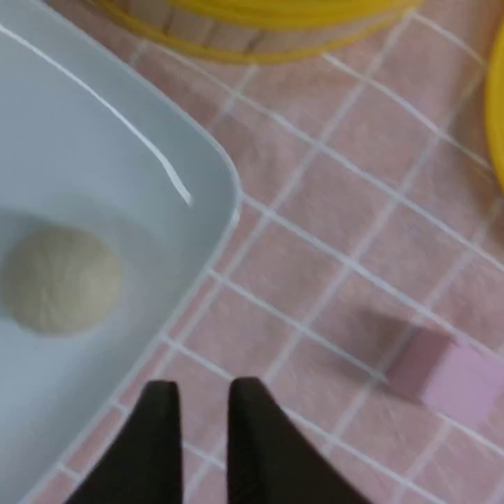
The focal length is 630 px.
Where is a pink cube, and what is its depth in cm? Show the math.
Position in the image: (443, 373)
Edges: (432, 408), (463, 343)
Span in the image = √((463 - 432)² + (408 - 343)²) = 72 px
True span ≈ 3.2 cm
Distance = focal length × true span / span in the image = 630 × 3.2 / 72 = 28.0 cm
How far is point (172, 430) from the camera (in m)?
0.094
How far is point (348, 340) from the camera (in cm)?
31.4
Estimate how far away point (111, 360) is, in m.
0.294
